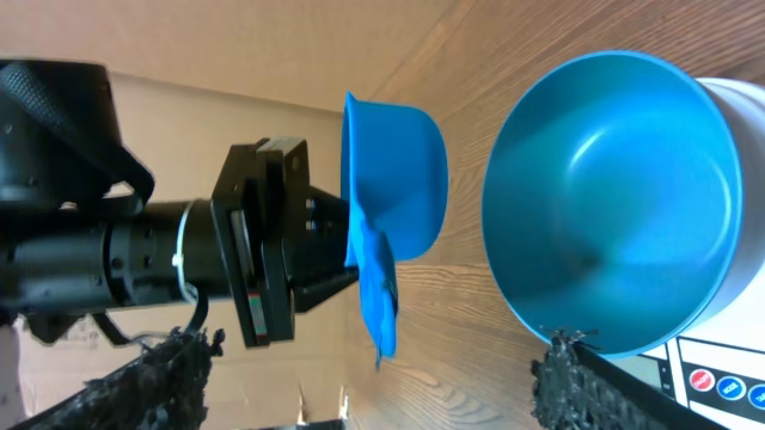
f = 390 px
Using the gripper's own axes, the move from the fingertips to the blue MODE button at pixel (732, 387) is 8 inches right, 4 inches down and 3 inches forward.
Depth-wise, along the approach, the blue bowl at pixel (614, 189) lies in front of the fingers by 7 inches.
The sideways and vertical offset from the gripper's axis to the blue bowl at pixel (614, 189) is 6 inches right and 1 inch down.
